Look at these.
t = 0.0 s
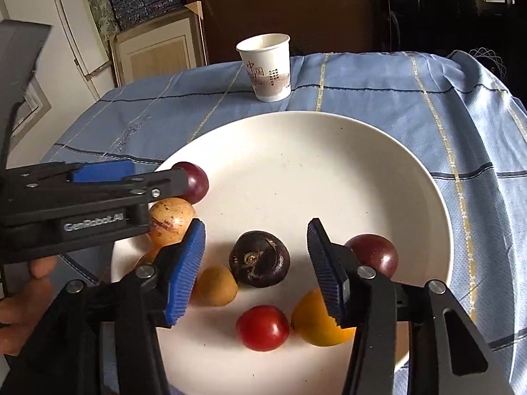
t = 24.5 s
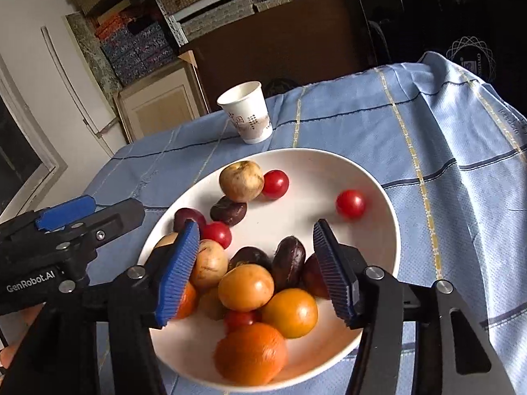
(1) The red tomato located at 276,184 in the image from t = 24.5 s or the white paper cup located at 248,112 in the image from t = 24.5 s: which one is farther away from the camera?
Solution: The white paper cup sits farther back.
